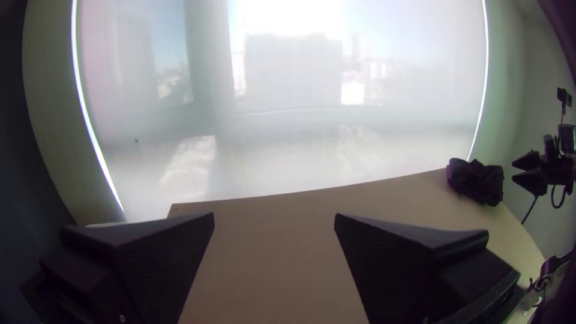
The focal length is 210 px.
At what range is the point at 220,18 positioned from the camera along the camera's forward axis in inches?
18.38

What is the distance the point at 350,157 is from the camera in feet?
2.39

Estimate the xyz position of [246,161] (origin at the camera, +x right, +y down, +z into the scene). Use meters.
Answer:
(-0.090, -0.015, 0.700)

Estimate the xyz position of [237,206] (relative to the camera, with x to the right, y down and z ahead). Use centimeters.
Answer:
(-10.4, 11.7, 59.0)

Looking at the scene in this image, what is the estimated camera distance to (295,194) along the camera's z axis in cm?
62.3

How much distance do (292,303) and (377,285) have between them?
1.128 feet

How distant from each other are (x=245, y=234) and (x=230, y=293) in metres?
0.17

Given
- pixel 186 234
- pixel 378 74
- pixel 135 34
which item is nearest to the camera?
pixel 186 234

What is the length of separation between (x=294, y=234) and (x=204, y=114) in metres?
0.44

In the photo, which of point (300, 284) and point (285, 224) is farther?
point (285, 224)

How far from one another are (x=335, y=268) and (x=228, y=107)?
1.725 ft

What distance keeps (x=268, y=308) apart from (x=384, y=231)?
0.36 m

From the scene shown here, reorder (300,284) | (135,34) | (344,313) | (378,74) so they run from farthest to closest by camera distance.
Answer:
(378,74)
(135,34)
(300,284)
(344,313)

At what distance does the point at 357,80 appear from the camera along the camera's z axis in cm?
59.3

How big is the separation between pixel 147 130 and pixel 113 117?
15.9cm

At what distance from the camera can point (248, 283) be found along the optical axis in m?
0.38

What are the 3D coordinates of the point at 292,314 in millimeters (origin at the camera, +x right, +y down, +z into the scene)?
(35, 276, 311)

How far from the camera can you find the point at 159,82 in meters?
0.54

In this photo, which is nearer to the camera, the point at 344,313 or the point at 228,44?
the point at 344,313

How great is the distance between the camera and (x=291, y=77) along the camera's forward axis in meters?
0.58

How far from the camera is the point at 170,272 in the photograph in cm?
6.4

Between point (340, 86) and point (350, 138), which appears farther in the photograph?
point (350, 138)

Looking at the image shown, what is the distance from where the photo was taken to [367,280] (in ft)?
0.24
